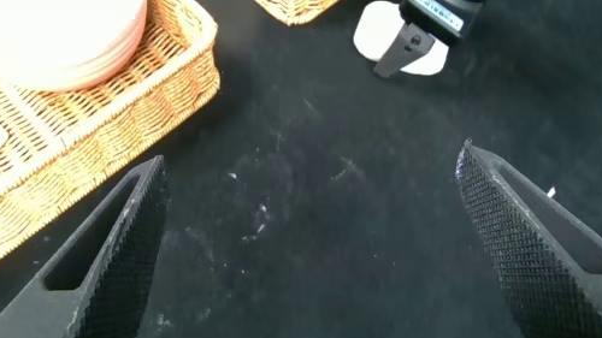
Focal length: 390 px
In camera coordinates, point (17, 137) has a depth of 12 in.
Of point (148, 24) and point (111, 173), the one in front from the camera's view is point (111, 173).
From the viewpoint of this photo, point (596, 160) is 14 in away.
